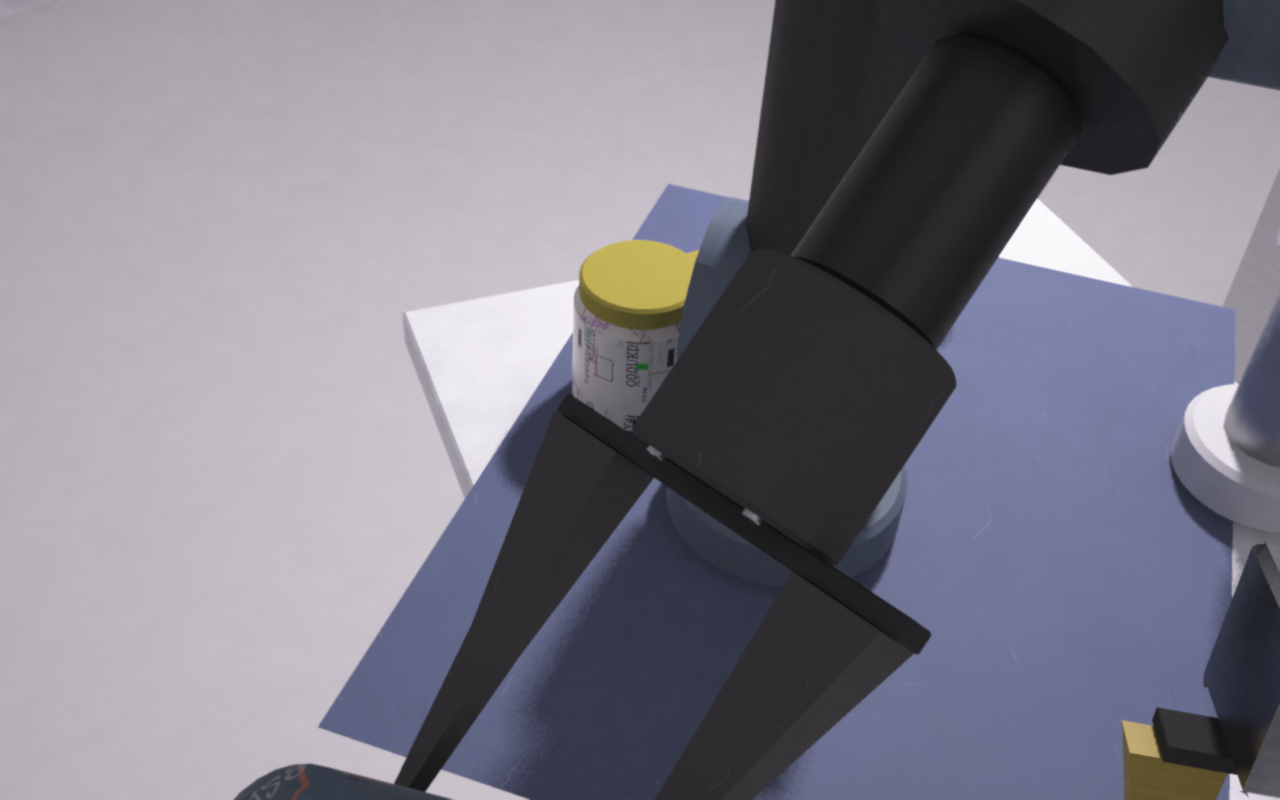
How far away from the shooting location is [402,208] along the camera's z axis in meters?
2.54

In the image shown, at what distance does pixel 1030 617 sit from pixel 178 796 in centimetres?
119.7

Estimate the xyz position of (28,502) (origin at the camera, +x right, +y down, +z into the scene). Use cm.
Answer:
(-88.9, 14.9, 191.9)

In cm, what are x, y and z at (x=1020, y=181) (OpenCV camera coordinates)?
(9.0, -5.2, 31.1)

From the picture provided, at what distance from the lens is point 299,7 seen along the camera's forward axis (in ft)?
10.45

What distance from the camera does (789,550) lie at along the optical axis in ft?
0.99

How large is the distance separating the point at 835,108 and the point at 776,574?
261mm

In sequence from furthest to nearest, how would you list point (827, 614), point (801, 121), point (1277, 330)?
point (1277, 330) → point (801, 121) → point (827, 614)

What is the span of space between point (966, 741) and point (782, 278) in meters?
0.42

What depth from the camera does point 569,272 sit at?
7.893ft

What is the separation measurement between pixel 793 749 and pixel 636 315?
1.570 feet

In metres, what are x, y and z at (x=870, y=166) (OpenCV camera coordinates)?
(0.055, -0.056, 0.316)

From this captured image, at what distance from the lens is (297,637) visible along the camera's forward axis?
175.5 cm

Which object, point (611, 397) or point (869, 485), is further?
point (611, 397)

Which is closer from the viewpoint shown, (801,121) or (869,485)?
(869,485)

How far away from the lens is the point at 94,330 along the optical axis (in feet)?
7.29

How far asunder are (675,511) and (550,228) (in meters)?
1.82

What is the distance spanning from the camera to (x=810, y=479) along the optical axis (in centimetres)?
29.6

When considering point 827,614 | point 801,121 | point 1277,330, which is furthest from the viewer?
point 1277,330

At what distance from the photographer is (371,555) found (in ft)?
6.13

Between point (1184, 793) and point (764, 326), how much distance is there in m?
0.21

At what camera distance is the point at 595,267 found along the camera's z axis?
78.0 cm
